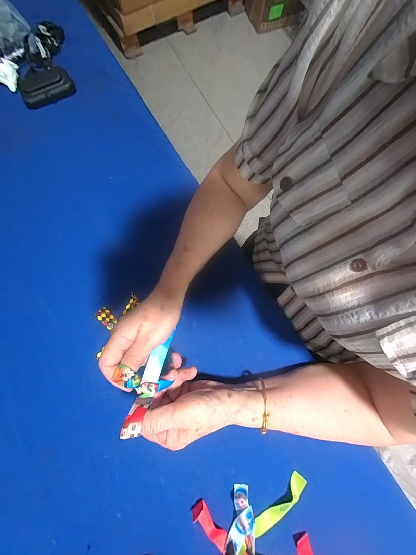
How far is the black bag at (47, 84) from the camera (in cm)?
42.7
